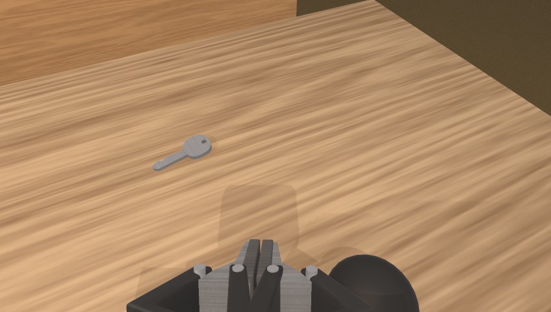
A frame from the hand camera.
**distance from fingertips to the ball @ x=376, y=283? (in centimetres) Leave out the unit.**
5.4

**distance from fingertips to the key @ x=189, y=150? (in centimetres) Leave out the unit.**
11.0

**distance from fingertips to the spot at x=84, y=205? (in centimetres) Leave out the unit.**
13.7

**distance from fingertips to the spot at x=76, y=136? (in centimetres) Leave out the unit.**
19.6

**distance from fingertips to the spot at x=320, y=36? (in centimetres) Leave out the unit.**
26.9

